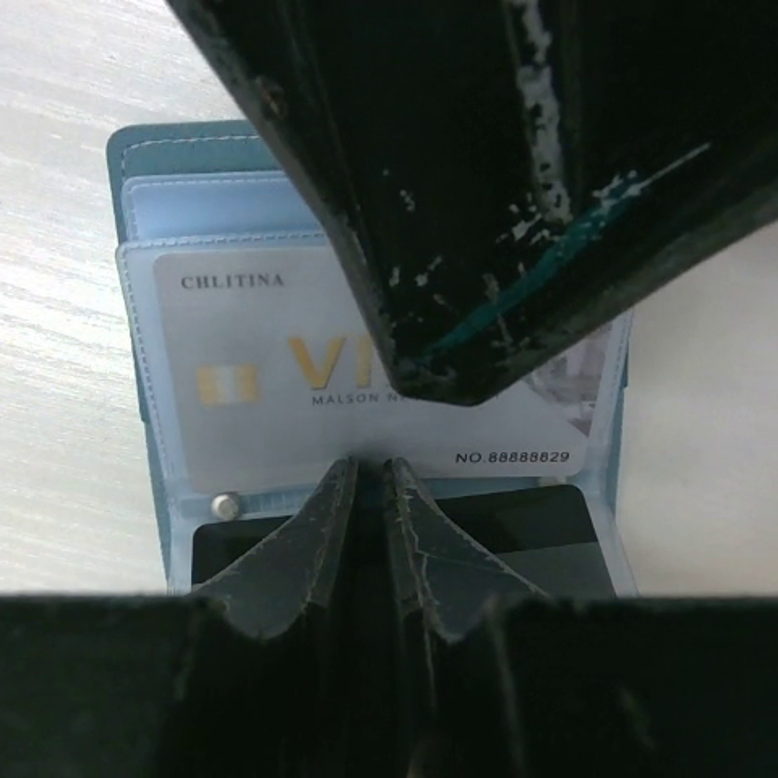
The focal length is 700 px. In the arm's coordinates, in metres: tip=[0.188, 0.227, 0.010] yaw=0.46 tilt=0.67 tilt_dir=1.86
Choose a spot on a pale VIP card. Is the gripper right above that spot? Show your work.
Pale VIP card: pixel (286, 401)
Spot straight below the gripper: (368, 470)
Error right in the picture ≈ -0.017 m
Error up in the picture ≈ 0.017 m
Picture right, in the arm's axes = (cos(yaw), sin(yaw)) = (cos(0.46), sin(0.46)) = (0.896, 0.444)
Picture up, in the arm's axes = (-sin(yaw), cos(yaw)) = (-0.444, 0.896)
Move = error right × picture right + error up × picture up = -0.017 × (0.896, 0.444) + 0.017 × (-0.444, 0.896) = (-0.023, 0.008) m
New position = tip + move = (0.188, 0.227) + (-0.023, 0.008) = (0.165, 0.235) m
Length of the move = √((-0.023)² + 0.008²) = 0.024 m
Lined up (within 0.02 m)? 0.024 ≥ 0.02, so no
